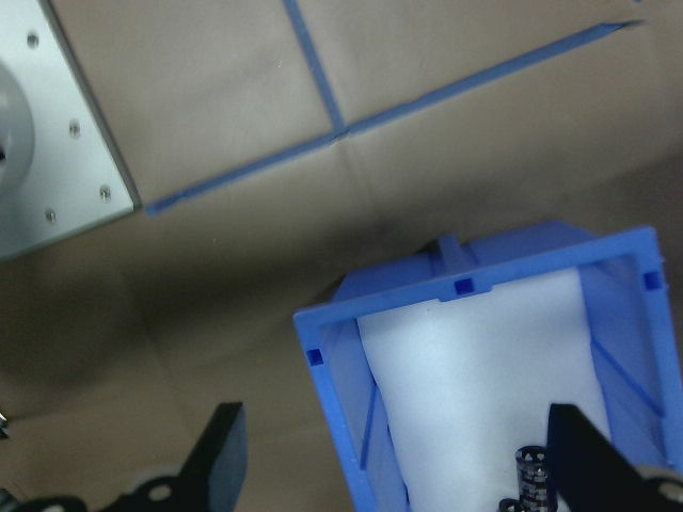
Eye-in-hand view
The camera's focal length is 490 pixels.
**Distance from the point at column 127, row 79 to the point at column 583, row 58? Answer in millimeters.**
About 365 mm.

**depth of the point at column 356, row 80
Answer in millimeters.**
About 392 mm.

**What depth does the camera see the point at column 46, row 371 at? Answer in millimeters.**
About 484 mm.

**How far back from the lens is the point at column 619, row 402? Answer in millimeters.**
About 350 mm.

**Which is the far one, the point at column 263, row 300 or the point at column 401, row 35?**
The point at column 263, row 300.

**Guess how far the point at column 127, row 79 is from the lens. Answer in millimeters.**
About 417 mm.

